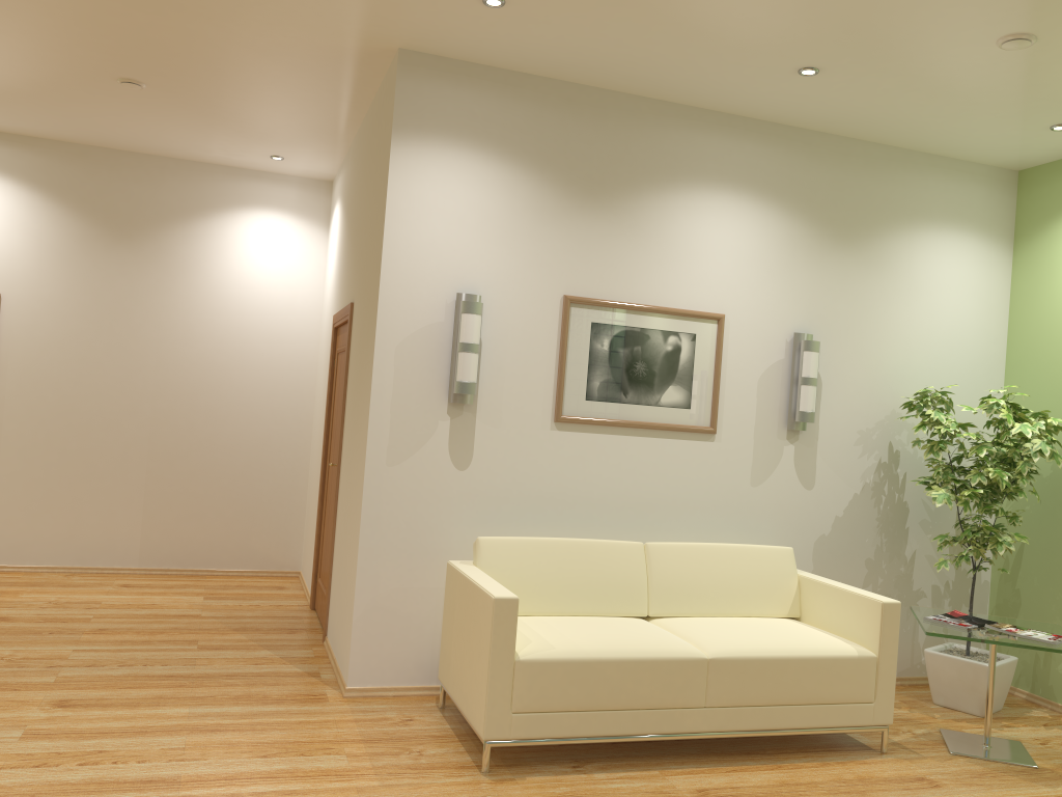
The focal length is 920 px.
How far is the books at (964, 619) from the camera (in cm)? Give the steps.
Endpoints: (926, 617), (993, 624)
Real size ≈ 34.8 cm
Size in the image = sqrt((993 - 926)^2 + (624 - 617)^2) = 67 px
Depth = focal length * real size / size in the image = 920 * 34.8 / 67 = 477.9 cm
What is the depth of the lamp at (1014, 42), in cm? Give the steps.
Endpoints: (997, 43), (1037, 38)
Real size ≈ 17.9 cm
Size in the image = sqrt((1037 - 997)^2 + (43 - 38)^2) = 40 px
Depth = focal length * real size / size in the image = 920 * 17.9 / 40 = 411.7 cm
